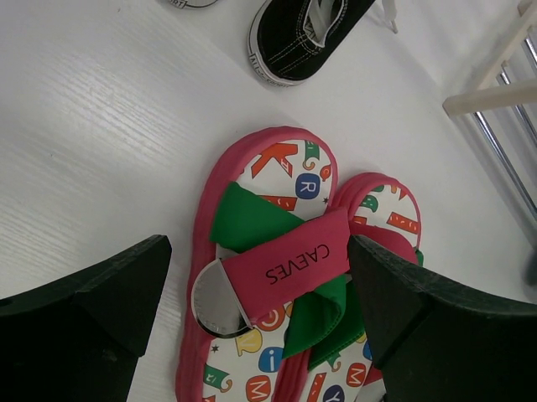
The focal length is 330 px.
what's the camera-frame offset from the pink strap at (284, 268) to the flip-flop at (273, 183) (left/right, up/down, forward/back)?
Left 0.7 centimetres / up 5.8 centimetres / forward 3.5 centimetres.
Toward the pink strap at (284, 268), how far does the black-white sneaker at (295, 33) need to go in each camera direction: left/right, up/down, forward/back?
Left 0.7 centimetres / down 15.3 centimetres / forward 0.6 centimetres.
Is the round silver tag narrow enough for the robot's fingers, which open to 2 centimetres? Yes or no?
No.
